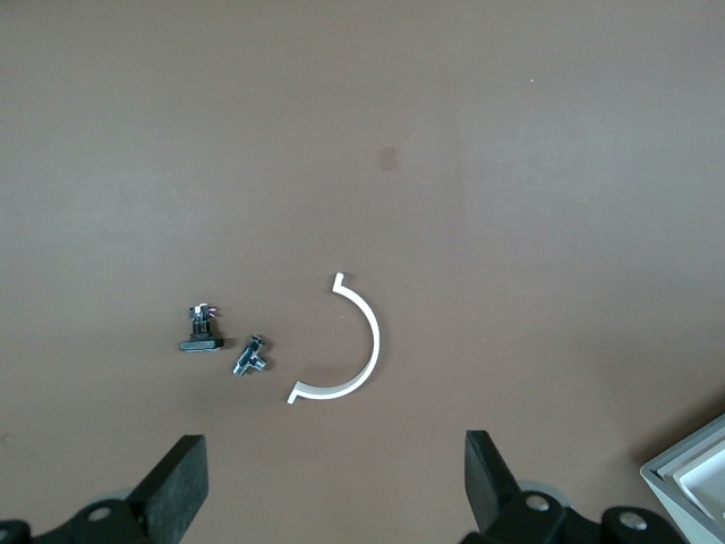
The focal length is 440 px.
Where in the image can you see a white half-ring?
[376,334]

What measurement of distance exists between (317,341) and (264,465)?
201 mm

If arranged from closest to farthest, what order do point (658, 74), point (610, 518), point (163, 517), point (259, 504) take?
1. point (610, 518)
2. point (163, 517)
3. point (658, 74)
4. point (259, 504)

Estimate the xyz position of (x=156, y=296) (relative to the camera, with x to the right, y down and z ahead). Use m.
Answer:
(-0.293, 0.027, 0.613)

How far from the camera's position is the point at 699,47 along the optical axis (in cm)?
56.1

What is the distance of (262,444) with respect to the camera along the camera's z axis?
633 mm

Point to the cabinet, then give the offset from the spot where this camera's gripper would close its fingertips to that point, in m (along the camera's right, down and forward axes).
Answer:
(693, 475), offset (0.437, 0.196, 0.403)

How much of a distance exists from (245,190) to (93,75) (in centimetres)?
25.3

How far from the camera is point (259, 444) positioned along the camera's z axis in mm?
633

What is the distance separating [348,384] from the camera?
24.13 inches

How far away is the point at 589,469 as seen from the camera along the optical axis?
626 mm

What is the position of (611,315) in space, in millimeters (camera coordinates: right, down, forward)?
(338, 53, 601)

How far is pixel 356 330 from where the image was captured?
24.08 inches

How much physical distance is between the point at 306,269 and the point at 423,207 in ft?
0.587

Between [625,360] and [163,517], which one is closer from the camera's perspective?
[163,517]

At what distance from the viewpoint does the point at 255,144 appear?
1.927ft

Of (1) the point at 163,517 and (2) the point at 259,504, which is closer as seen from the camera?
(1) the point at 163,517

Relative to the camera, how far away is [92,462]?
64.1cm

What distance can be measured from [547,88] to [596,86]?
0.208 ft
